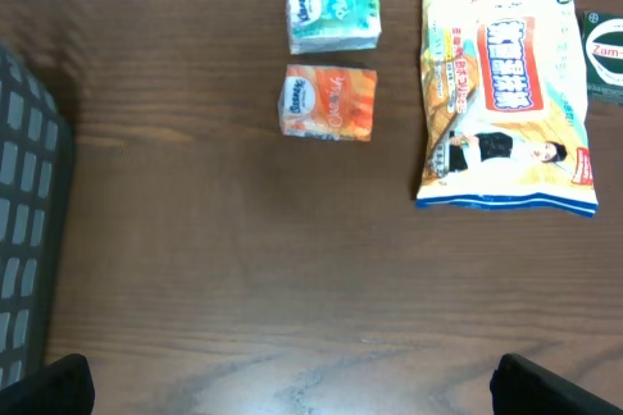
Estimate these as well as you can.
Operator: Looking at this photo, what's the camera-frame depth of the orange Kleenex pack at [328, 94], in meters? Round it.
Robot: It's roughly 0.33 m from the lens.
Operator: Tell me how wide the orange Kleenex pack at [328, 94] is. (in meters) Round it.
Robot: Probably around 0.07 m.
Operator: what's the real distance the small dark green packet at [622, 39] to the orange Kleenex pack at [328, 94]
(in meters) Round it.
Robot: Just about 0.23 m.
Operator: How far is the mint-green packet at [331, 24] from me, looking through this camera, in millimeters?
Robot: Roughly 330 mm from the viewpoint.
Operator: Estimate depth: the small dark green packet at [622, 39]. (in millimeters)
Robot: It's about 323 mm away.
